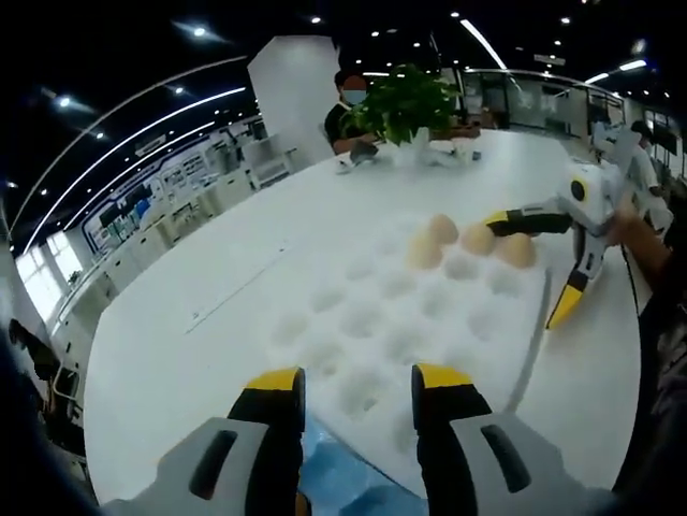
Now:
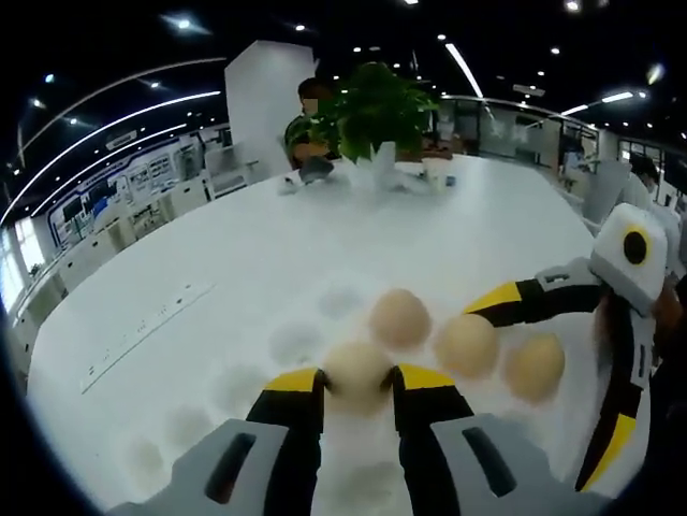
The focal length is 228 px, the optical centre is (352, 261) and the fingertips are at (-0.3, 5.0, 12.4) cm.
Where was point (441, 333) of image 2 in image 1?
[463, 236]
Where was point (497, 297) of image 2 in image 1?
[494, 218]
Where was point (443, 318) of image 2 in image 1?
[465, 230]
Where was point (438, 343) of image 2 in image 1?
[462, 240]
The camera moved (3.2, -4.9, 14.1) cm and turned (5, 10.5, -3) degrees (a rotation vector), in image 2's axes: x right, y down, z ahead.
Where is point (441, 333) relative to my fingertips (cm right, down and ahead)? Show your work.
In image 1: (463, 236)
Lens distortion: too large to triangulate
Depth by eye ≈ 13.1 cm
Right of the camera ≈ 5.6 cm
Down from the camera ≈ 4.5 cm
From the fingertips = (right, down, depth) - fingertips = (5.6, 4.5, 13.1) - (-0.3, 5.0, 12.4) = (5.9, -0.5, 0.7) cm
Between the fingers? no
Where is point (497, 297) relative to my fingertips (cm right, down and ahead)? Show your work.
In image 1: (494, 218)
Lens distortion: too large to triangulate
Depth by eye ≈ 13.7 cm
Right of the camera ≈ 10.3 cm
Down from the camera ≈ 2.5 cm
From the fingertips = (right, down, depth) - fingertips = (10.3, 2.5, 13.7) - (-0.3, 5.0, 12.4) = (10.6, -2.5, 1.3) cm
Between the fingers? no
